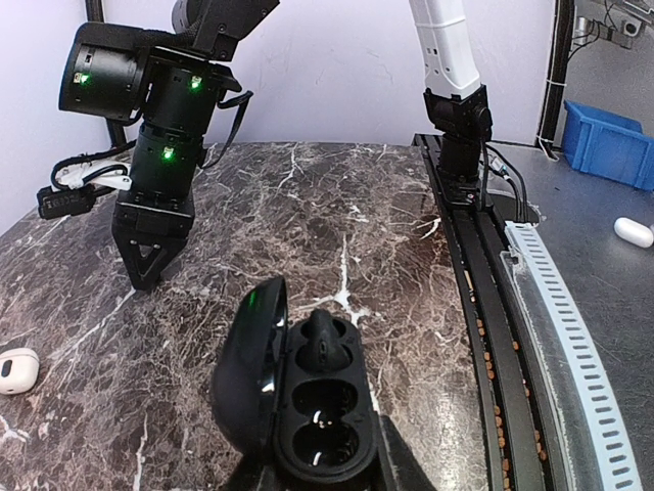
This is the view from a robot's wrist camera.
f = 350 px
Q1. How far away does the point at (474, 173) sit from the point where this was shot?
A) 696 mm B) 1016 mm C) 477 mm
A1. C

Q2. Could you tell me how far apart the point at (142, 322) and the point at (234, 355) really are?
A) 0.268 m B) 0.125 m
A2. A

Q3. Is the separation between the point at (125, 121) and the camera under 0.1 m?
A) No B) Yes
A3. A

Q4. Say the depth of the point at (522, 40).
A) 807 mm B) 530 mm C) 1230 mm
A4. B

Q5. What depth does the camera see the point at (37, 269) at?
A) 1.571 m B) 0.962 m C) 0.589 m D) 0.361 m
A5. D

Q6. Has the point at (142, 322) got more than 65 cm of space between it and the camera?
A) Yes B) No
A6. B

